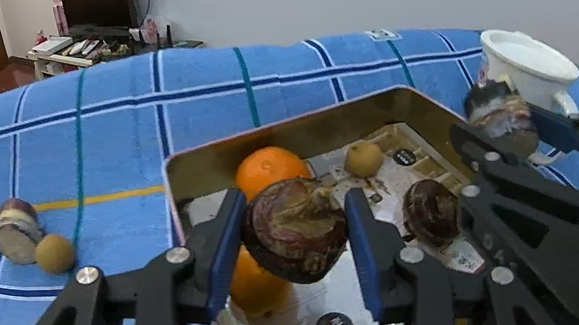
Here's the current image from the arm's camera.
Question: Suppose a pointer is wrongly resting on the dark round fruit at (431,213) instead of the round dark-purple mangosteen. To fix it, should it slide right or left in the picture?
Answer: left

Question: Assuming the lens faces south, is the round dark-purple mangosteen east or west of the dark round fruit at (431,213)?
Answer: east

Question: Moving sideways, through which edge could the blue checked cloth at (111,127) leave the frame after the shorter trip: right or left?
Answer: left

